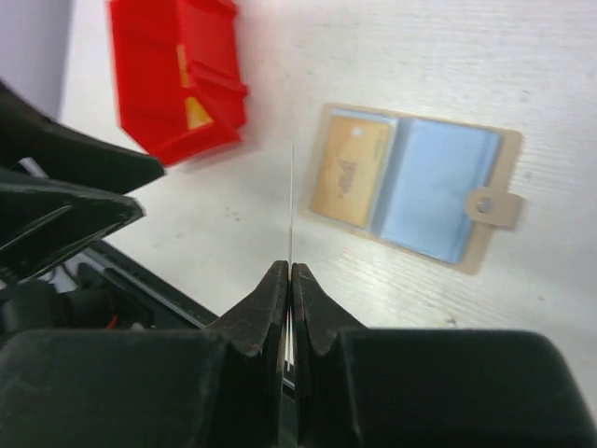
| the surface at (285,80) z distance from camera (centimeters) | 35.2 |
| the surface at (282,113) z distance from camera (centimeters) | 35.6 |
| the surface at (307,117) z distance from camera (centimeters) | 34.0 |
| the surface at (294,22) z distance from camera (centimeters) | 34.6 |
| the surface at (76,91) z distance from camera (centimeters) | 59.3 |
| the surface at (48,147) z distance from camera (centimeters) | 23.5 |
